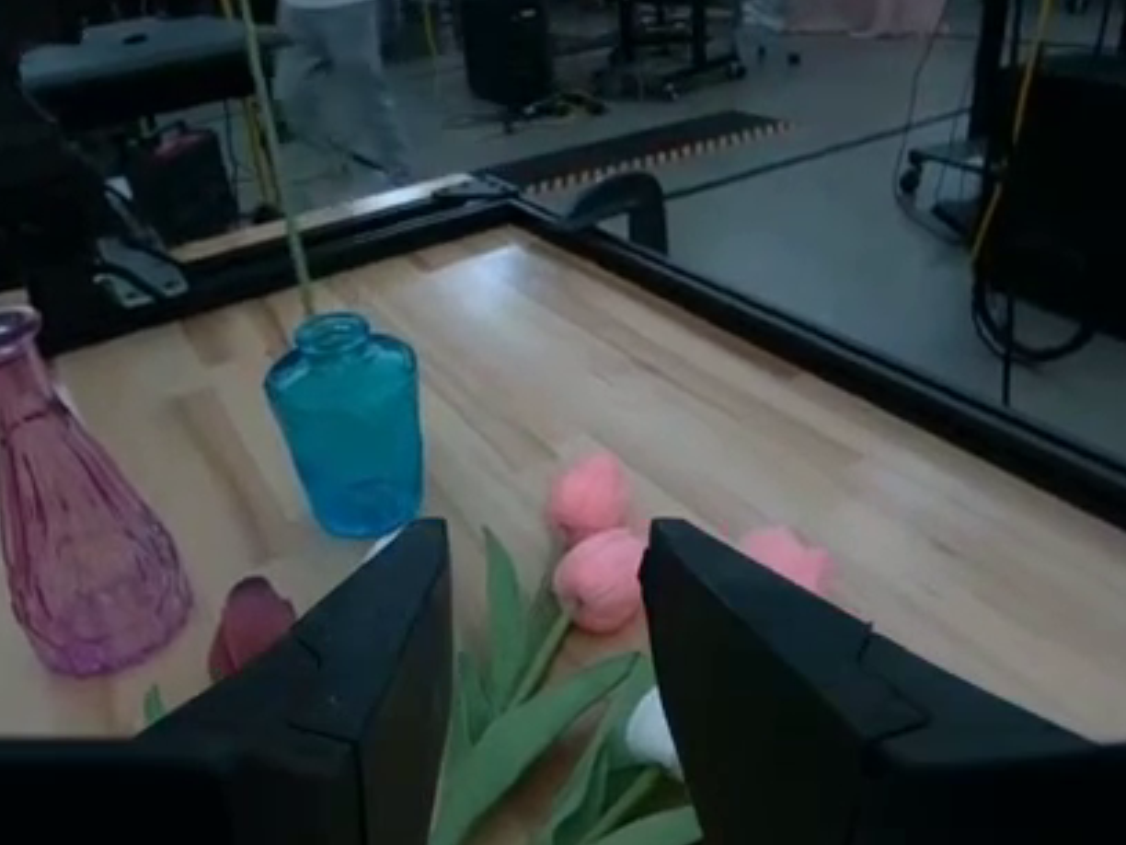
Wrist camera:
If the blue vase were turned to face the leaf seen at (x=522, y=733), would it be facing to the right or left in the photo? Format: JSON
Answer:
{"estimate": "right"}
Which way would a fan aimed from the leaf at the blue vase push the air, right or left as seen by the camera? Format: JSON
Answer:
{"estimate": "left"}
